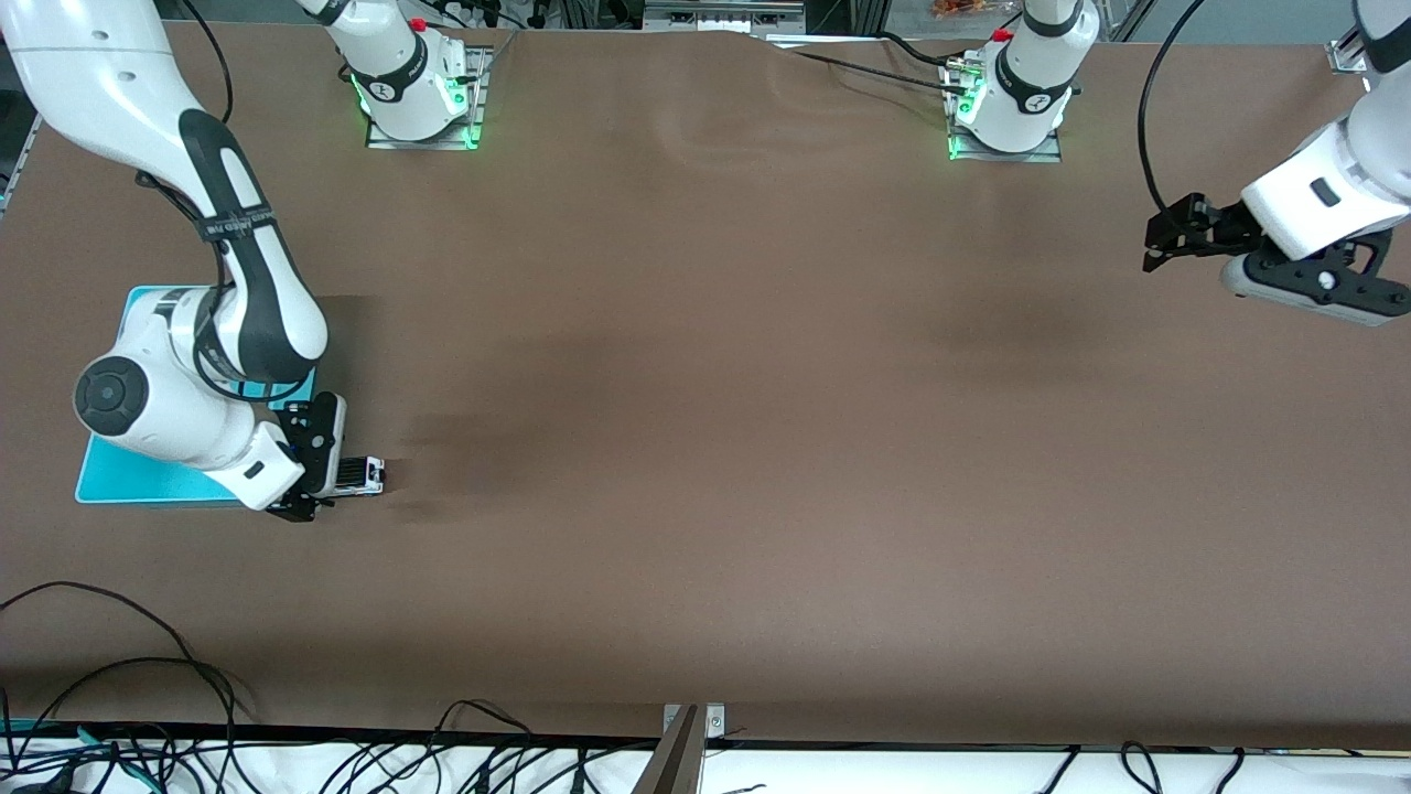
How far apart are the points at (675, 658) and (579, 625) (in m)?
0.141
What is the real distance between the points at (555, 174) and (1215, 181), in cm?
112.8
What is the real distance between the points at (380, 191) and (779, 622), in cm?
95.8
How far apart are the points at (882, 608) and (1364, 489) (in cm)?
75.0
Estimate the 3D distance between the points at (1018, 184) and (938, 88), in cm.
23.0
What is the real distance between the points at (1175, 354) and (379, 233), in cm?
130.0
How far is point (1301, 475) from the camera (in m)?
1.068
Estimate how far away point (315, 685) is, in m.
0.974
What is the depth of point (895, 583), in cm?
101.5
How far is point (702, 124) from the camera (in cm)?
125.1
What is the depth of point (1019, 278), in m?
1.166
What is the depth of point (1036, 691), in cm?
97.2
